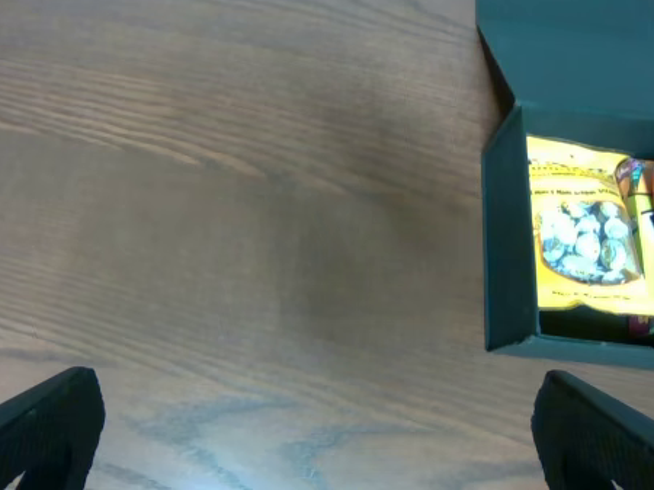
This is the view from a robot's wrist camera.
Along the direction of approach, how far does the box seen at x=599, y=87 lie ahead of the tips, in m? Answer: 0.340 meters
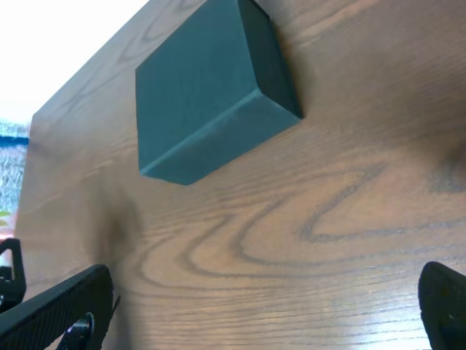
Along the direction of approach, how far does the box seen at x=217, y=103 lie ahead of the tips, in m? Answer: 0.263 meters
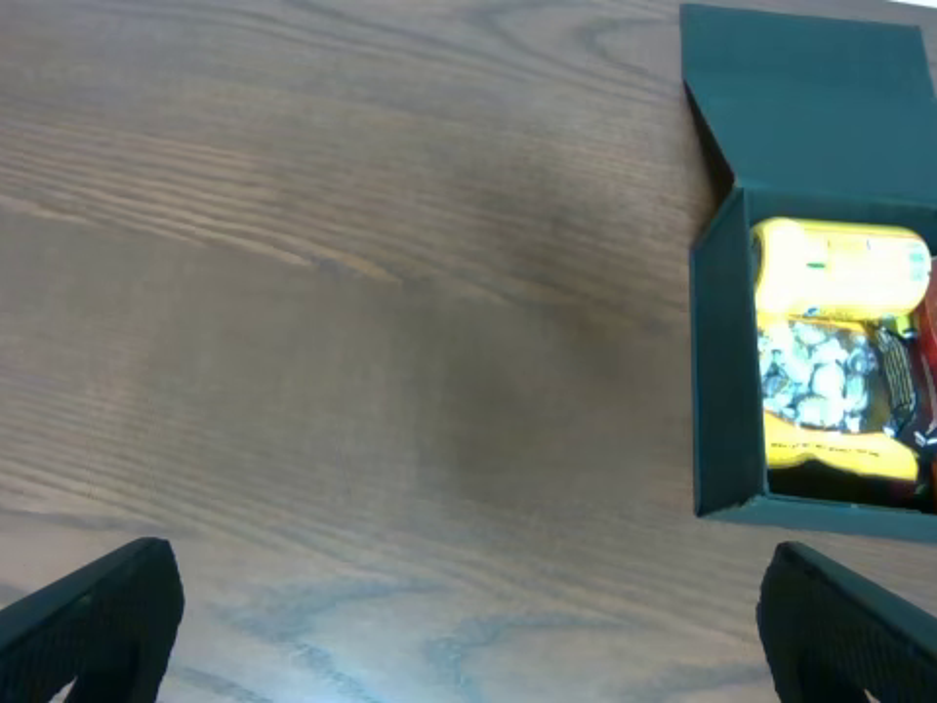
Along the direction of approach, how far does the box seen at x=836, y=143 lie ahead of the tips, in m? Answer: 0.367 meters
